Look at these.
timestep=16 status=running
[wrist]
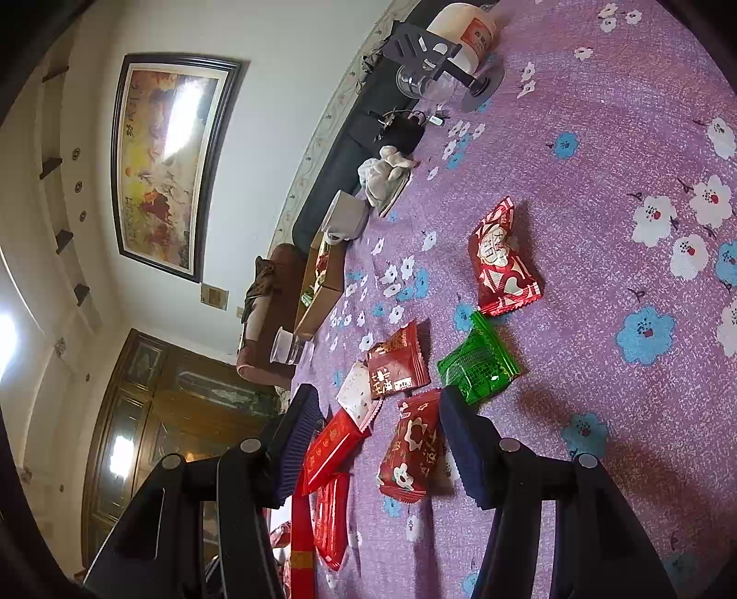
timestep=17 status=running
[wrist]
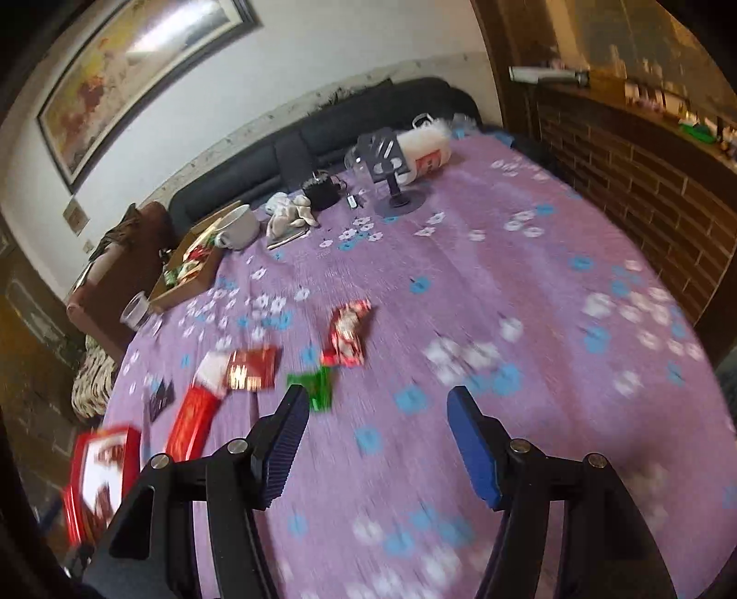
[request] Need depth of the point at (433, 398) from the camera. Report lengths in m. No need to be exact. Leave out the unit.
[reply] 0.21
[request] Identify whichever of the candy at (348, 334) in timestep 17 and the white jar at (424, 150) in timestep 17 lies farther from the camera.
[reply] white jar
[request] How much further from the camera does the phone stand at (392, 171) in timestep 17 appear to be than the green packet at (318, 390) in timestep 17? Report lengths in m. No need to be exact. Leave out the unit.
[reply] 0.14
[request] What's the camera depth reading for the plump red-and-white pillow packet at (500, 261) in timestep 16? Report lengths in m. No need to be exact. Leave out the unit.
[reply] 0.14
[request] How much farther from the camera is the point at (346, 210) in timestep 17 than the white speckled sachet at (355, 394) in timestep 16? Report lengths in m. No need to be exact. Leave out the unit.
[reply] 0.20
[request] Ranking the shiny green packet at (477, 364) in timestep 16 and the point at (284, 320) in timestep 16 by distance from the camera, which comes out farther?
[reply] point at (284, 320) in timestep 16
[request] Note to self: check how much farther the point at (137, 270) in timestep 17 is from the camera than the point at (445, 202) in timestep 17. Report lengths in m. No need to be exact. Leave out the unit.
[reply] 0.76
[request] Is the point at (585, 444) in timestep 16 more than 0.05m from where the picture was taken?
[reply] yes
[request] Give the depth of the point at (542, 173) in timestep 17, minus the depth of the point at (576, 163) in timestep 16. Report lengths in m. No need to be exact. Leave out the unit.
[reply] 0.23
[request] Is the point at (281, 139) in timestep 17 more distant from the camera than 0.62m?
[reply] yes
